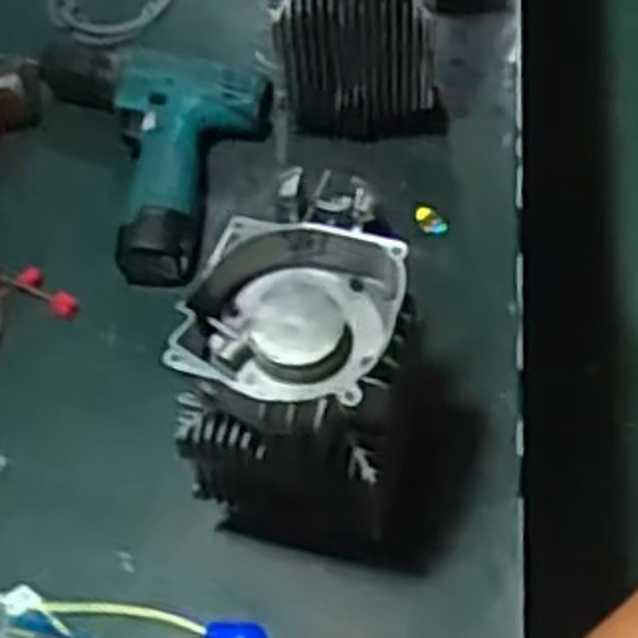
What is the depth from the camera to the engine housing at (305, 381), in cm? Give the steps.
Edges: (296, 166), (293, 534)
True size parallel to the image plane: about 22.6 cm
Size in the image = sqrt((296 - 293)^2 + (534 - 166)^2) = 368 px
Focal length: about 1170 px
Depth = focal length * true size / size in the image = 1170 * 22.6 / 368 = 71.9 cm
